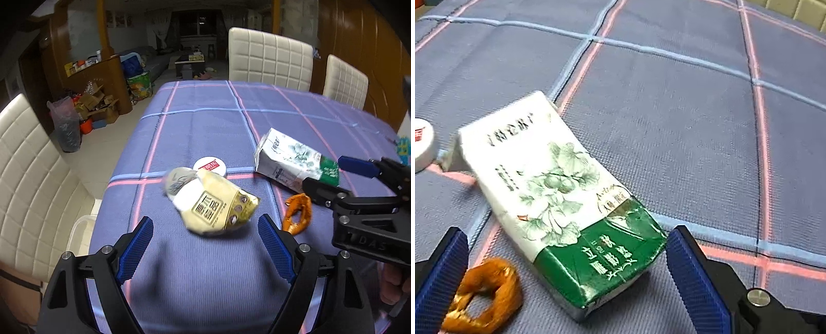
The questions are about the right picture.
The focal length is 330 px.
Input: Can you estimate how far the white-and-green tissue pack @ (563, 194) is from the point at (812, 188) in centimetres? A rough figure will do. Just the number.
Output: 18
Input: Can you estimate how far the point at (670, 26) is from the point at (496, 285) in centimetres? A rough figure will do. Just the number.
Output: 28
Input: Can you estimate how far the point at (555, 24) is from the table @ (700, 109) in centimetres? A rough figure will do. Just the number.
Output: 16
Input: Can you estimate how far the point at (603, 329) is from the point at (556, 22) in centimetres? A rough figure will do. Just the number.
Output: 26
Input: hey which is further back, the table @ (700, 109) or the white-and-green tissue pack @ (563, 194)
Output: table
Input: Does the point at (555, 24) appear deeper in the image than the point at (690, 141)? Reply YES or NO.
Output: YES
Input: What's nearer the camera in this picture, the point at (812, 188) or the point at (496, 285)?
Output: point at (496, 285)
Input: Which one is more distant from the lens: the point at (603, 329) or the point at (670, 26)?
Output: point at (670, 26)
